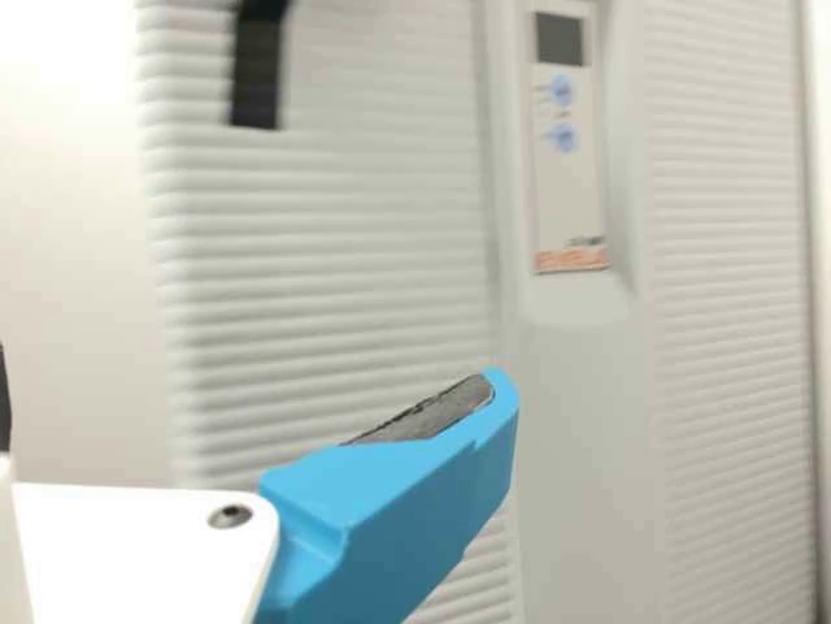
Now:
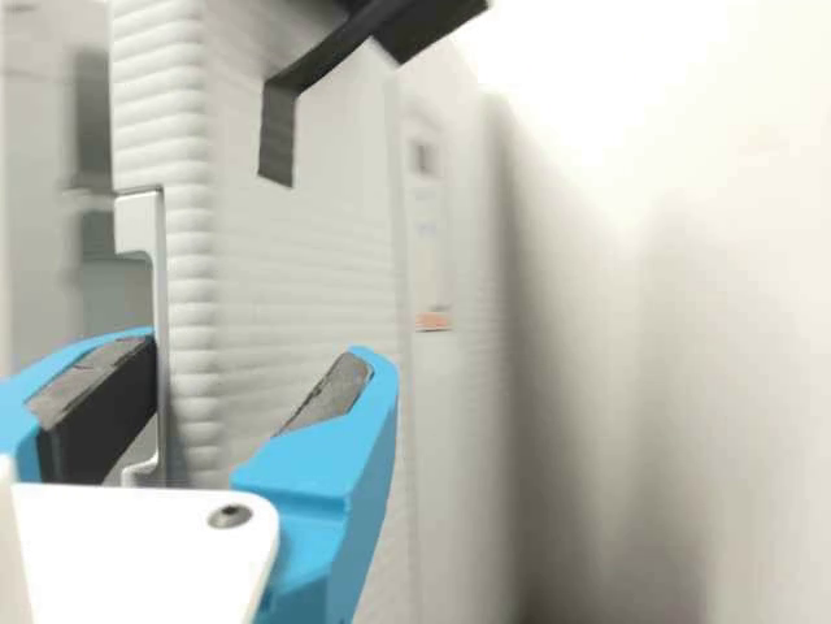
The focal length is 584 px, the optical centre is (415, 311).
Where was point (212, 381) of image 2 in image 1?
moved
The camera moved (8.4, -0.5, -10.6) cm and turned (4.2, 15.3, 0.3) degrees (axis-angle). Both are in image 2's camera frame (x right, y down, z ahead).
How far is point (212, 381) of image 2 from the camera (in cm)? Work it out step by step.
Same point in image 1: it moved, so can't triangulate
Depth by eye ~ 10.9 cm
